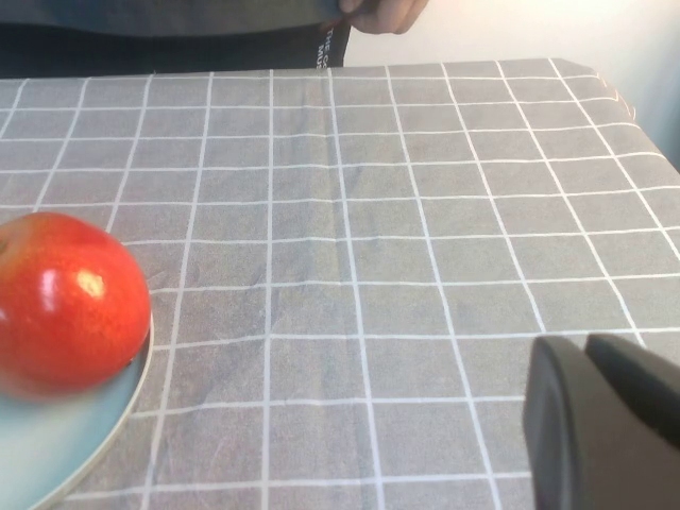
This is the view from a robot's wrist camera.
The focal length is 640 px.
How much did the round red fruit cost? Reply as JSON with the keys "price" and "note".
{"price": null, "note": "The photo doesn't show what the fruit cost, so I can't tell."}

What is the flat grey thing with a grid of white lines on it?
It is a cloth covering a table.

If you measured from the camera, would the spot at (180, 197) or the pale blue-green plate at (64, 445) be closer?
The pale blue-green plate at (64, 445) is closer to the camera.

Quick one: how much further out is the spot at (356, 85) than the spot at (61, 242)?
It's 10.5 inches farther away.

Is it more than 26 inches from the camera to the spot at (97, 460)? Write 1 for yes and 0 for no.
0

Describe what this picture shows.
A round red fruit sits on a pale plate at the left of a table covered with a grey and white checked cloth, with part of a person at the far side and a dark gripper at the lower right.

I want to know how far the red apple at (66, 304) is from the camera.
About 10.3 inches.

